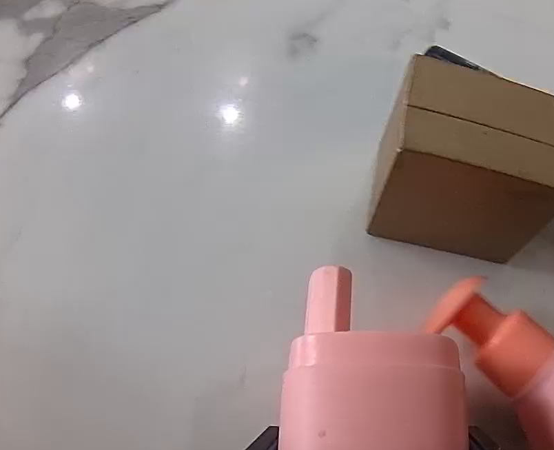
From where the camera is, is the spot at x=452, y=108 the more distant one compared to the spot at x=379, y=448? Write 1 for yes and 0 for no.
1
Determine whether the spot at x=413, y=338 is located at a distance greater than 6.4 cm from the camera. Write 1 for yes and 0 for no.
1
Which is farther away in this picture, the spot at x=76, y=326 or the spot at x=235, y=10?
The spot at x=235, y=10
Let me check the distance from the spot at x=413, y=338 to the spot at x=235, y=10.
20.2 cm
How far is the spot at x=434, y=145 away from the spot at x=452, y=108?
1.7 cm
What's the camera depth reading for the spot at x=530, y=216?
15.4 cm
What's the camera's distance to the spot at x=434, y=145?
14.3 cm
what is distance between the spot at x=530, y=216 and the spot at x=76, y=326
16.2 cm
